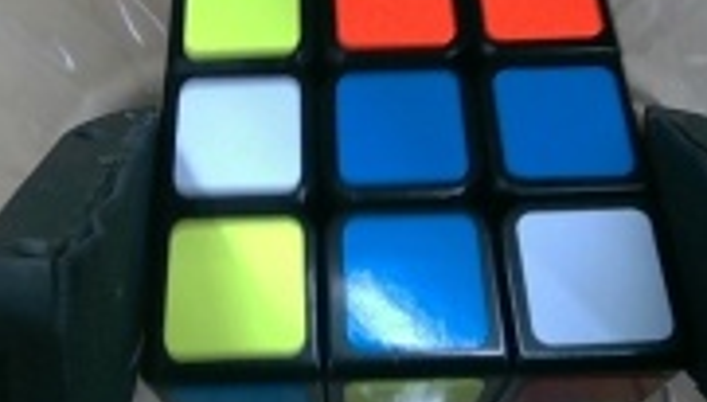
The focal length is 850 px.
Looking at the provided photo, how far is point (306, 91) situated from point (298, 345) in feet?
0.093

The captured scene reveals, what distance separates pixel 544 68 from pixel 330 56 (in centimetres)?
2.4

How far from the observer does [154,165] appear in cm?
9.2

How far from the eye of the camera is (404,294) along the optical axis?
87mm

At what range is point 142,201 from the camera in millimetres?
88

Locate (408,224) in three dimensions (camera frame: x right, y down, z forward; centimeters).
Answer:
(0.6, 0.2, 9.0)

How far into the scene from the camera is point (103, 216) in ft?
0.251

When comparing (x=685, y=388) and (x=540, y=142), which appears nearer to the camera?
(x=540, y=142)

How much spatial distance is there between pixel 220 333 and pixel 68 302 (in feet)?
0.066

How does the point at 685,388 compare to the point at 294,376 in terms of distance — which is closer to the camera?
the point at 294,376

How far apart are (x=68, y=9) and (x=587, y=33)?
10.9cm

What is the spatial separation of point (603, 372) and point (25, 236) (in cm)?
5.6

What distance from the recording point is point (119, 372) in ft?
0.271

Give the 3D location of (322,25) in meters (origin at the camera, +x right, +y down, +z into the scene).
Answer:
(-0.004, -0.021, 0.099)

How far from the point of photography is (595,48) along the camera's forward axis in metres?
0.097

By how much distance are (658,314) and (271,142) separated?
0.143 feet

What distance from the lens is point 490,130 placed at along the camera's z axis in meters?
0.094

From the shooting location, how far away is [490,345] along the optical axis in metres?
0.086

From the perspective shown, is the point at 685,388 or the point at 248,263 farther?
the point at 685,388

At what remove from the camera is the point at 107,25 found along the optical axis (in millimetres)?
165

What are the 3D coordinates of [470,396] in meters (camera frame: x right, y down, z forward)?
(0.012, 0.020, 0.092)
